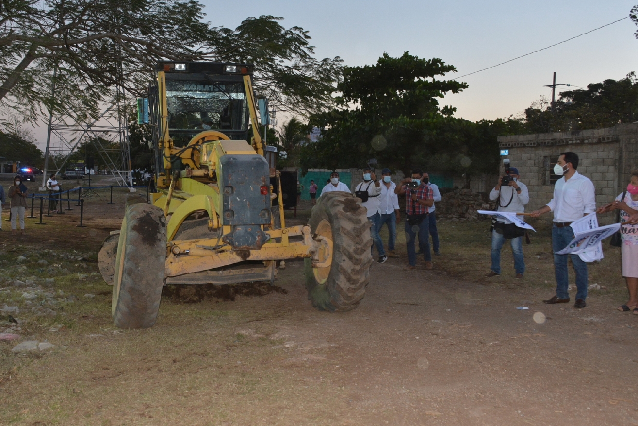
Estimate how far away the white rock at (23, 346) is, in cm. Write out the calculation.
Edge pixels: (11, 349), (37, 345)
Real span ~ 24.8 cm
Span in pixels = sqrt((37 - 11)**2 + (349 - 345)**2) = 26 px
Focal length ~ 580 px
Depth = focal length * real span / span in pixels = 580 * 24.8 / 26 = 553.2 cm
